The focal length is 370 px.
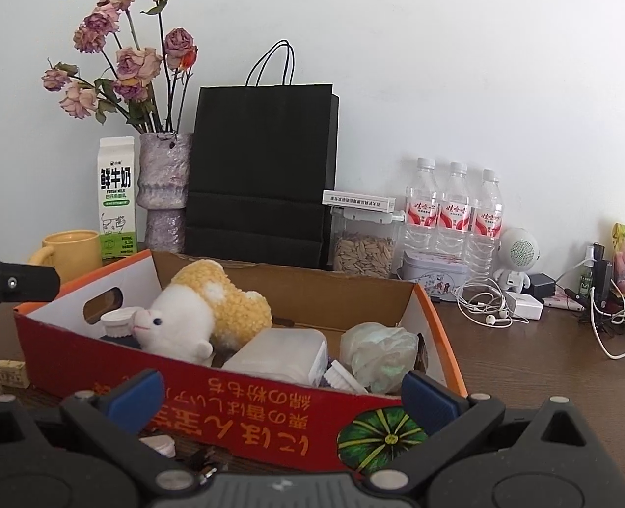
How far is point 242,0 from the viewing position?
64.2cm

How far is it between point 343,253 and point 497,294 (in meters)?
0.268

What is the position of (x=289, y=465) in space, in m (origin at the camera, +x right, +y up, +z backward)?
(-0.012, -0.132, -0.201)

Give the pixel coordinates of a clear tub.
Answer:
(283,355)

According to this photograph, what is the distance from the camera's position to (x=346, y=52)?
2.087ft

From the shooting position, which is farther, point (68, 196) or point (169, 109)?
point (68, 196)

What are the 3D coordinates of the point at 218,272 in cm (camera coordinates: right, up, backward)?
(-8.2, -1.6, -31.4)

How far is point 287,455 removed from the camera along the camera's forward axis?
19.9 centimetres

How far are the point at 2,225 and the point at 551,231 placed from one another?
1564 millimetres

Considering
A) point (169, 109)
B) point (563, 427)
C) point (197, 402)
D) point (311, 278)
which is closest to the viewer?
point (563, 427)

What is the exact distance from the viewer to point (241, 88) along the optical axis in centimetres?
59.6

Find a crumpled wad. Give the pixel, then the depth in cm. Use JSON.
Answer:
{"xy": [376, 350], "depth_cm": 27.5}

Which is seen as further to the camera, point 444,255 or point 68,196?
point 68,196

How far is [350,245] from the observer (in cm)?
59.3

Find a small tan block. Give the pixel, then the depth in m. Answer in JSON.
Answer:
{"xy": [12, 373], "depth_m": 0.218}

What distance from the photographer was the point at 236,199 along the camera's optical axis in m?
0.624

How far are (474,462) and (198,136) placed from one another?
2.160ft

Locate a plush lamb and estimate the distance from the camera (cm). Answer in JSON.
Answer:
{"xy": [204, 315], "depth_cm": 27.6}

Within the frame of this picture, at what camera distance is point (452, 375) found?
205 mm

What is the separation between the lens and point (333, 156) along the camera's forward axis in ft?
1.998

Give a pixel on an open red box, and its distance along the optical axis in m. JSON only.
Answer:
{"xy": [234, 404], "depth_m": 0.193}

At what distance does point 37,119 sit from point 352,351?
110.1 cm
